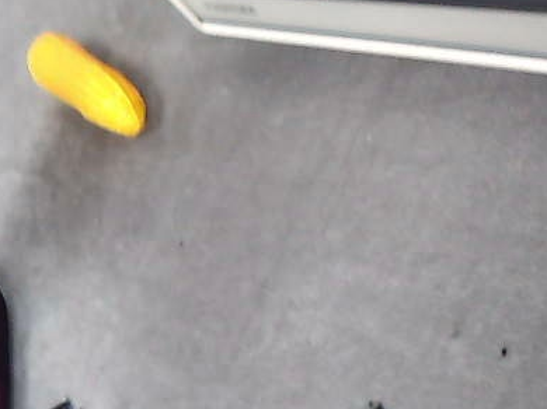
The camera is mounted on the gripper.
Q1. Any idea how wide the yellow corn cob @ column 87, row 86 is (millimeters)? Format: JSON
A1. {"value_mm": 40}

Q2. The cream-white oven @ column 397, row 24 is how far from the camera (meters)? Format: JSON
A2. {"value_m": 0.328}

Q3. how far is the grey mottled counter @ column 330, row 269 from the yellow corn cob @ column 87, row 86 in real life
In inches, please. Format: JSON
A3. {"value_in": 9.1}

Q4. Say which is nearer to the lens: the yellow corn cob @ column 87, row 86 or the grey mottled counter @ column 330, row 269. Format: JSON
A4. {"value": "grey mottled counter"}

